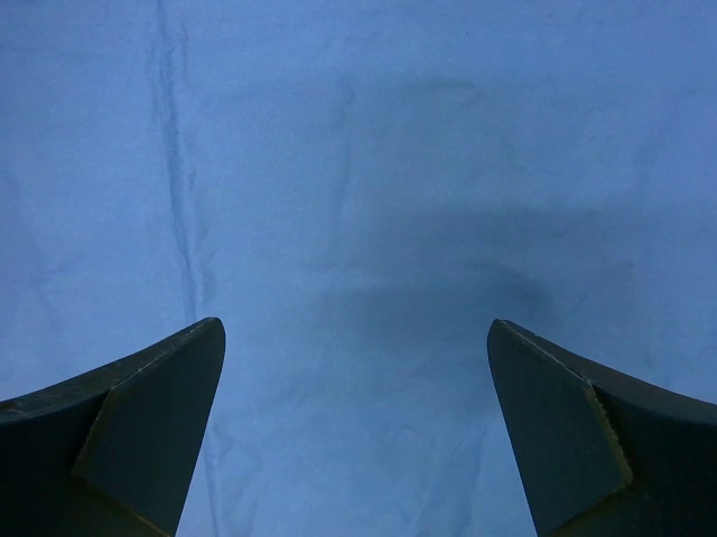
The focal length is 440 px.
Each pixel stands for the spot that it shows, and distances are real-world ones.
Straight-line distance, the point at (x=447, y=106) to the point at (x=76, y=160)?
around 21.3 cm

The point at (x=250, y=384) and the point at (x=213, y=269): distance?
around 7.4 cm

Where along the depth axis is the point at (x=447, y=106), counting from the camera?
around 24.1 cm

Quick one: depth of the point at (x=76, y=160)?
around 25.1 cm

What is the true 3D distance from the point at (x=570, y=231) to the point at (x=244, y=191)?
around 18.7 cm

